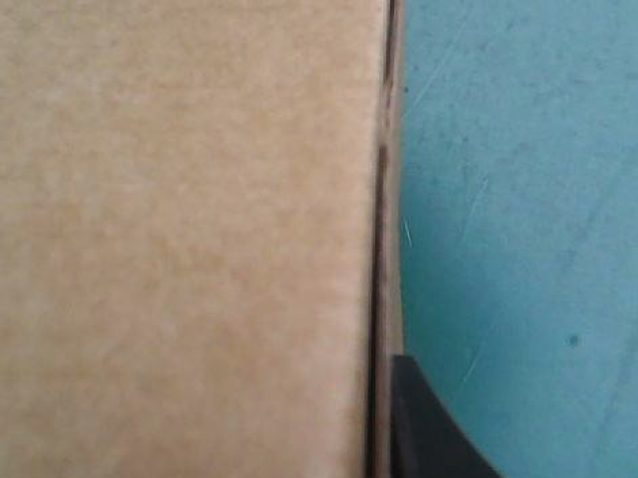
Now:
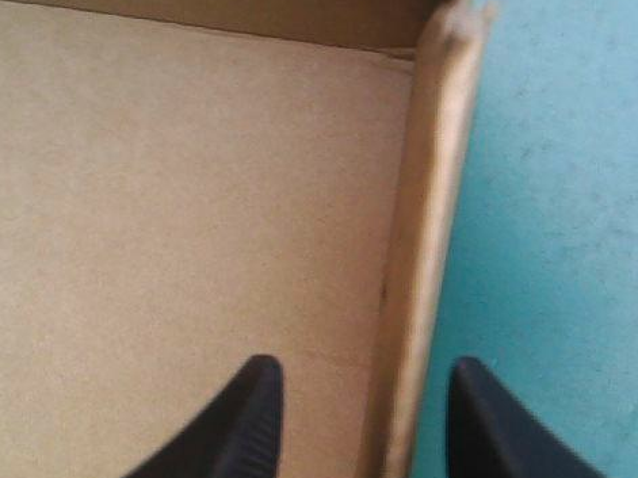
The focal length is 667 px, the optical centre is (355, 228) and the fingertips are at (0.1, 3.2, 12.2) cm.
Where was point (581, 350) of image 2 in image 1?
[549, 171]
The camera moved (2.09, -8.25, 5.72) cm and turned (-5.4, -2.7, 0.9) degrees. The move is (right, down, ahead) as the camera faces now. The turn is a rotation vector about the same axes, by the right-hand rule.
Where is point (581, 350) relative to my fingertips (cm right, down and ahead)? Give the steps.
Same point in image 1: (549, 171)
Lens distortion: small
Corrected for the turn = (549, 171) rotated by (5.4, 2.7, -0.9) degrees = (585, 102)
Disparity in y = 102 - 350 = -248 px
Pixels from centre = 102 - 228 = -126 px
Depth = (focal length * move down - pixels from centre * move ahead) / disparity = (667 * (-8.25) - (-126) * 5.72) / (-248) = (-5502.75 - (-720.72)) / (-248) = -4782.03 / (-248) = 19.3 cm
Right of the camera = (x - centre x) * depth / focal length = (581 - 355) * 19.3 / 667 = 6.5 cm
Down from the camera = (y - centre y) * depth / focal length = (350 - 228) * 19.3 / 667 = 3.5 cm
Offset = (right, down, depth) - fingertips = (6.5, 3.5, 19.3) - (0.1, 3.2, 12.2) = (6.4, 0.3, 7.1) cm
Is that point where the fingertips would close? no
